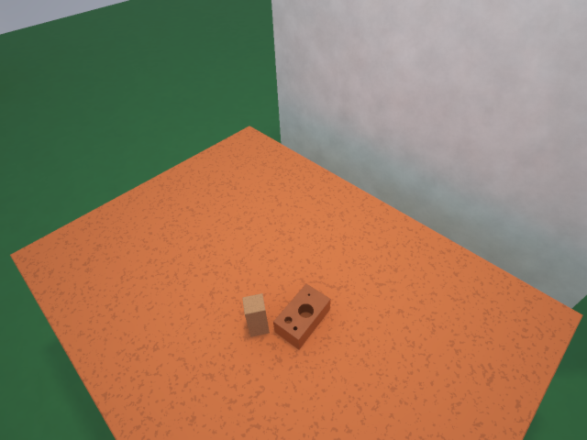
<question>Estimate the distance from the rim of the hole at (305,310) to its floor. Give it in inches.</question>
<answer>About 1.2 in.</answer>
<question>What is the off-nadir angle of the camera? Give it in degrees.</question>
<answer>About 43 deg.</answer>
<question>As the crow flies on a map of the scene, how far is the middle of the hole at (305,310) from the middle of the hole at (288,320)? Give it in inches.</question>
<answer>About 1.4 in.</answer>
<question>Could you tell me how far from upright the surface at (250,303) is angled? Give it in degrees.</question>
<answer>About 90 deg.</answer>
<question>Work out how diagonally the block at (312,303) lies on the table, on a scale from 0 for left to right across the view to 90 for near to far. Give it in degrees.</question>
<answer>About 52 deg.</answer>
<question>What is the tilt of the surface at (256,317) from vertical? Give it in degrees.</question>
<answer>About 0 deg.</answer>
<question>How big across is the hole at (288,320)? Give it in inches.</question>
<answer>About 0.5 in.</answer>
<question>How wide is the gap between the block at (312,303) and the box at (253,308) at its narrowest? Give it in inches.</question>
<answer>About 0.4 in.</answer>
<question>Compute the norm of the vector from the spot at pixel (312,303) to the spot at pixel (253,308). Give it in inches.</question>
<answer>About 4.5 in.</answer>
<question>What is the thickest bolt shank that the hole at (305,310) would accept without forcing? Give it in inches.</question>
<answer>About 1.1 in.</answer>
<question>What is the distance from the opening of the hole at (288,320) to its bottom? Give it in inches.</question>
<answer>About 0.6 in.</answer>
